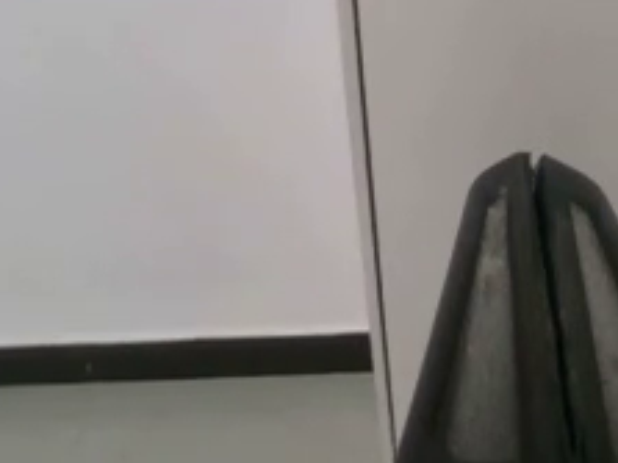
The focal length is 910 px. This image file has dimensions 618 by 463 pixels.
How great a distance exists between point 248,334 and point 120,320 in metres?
0.147

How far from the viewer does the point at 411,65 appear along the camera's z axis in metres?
0.529

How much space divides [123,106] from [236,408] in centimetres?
40.9

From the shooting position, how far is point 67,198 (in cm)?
99.4

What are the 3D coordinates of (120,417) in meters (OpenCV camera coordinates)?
(-0.220, 0.222, 1.142)

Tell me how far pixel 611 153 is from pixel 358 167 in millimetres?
163

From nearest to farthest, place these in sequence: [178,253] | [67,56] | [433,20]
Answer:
1. [433,20]
2. [67,56]
3. [178,253]

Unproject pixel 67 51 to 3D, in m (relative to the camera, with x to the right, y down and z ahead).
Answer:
(-0.215, -0.164, 0.873)

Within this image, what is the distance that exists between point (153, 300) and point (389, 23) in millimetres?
649

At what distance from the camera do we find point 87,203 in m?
0.995

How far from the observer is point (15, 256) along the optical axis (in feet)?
3.466

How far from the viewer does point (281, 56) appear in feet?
2.808

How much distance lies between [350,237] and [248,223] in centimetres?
11.0

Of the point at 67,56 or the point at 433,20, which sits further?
the point at 67,56

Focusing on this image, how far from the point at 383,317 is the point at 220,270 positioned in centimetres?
41.1

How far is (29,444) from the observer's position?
3.725 feet

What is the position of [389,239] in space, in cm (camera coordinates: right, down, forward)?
(5.5, 0.6, 62.3)

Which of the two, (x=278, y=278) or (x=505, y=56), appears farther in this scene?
(x=278, y=278)

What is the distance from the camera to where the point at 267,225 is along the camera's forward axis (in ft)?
3.279

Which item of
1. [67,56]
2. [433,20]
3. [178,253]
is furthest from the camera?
[178,253]

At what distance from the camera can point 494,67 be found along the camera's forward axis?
1.733 ft

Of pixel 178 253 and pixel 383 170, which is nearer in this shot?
pixel 383 170

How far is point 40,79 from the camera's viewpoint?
2.942ft
